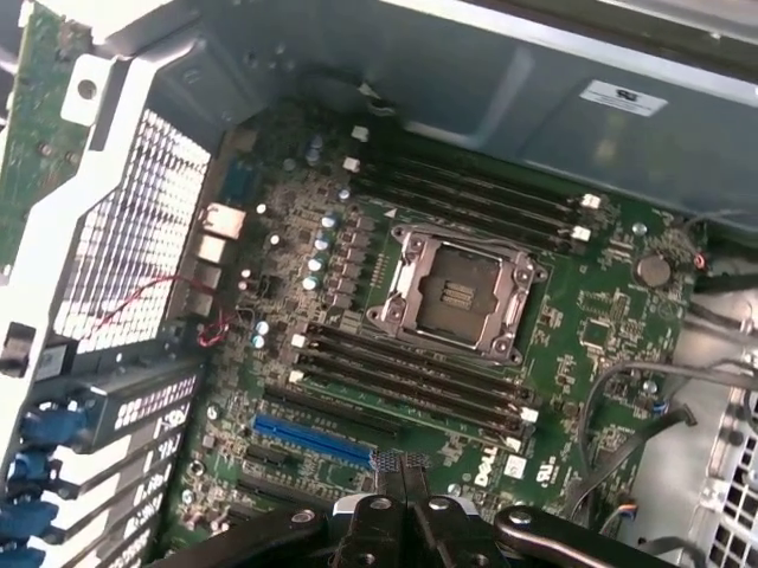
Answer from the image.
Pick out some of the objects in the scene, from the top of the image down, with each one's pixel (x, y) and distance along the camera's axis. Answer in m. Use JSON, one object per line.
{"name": "black cable", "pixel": [315, 71], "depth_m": 0.254}
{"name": "green circuit board", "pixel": [43, 150], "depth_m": 0.274}
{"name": "green computer motherboard", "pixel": [361, 273], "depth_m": 0.306}
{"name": "black cable", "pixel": [718, 284], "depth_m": 0.304}
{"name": "green circuit board", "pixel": [627, 295], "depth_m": 0.298}
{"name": "black cable", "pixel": [700, 311], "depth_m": 0.310}
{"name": "black cable", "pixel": [734, 336], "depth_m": 0.311}
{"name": "black cable", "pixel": [668, 393], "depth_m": 0.277}
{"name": "black cable", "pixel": [746, 412], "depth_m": 0.287}
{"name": "black cable", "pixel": [663, 423], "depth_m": 0.276}
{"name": "black cable", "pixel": [588, 508], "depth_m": 0.292}
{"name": "black cable", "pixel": [660, 546], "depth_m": 0.304}

